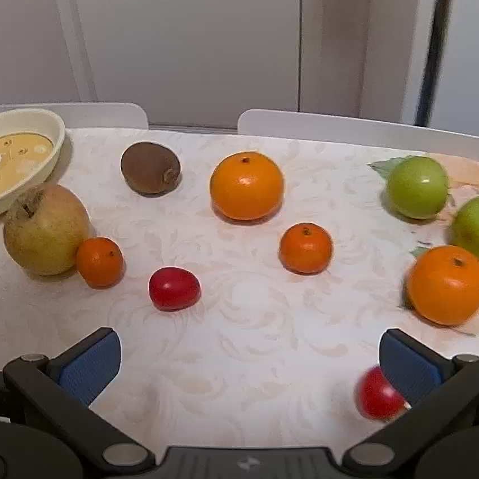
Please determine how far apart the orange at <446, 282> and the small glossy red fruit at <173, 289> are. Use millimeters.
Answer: 181 millimeters
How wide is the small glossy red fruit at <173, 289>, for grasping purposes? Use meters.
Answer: 0.036 meters
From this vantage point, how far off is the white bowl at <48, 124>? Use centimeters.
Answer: 45.3 centimeters
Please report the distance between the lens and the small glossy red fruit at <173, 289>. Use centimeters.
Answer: 27.9 centimeters
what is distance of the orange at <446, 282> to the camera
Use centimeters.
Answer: 25.1 centimeters
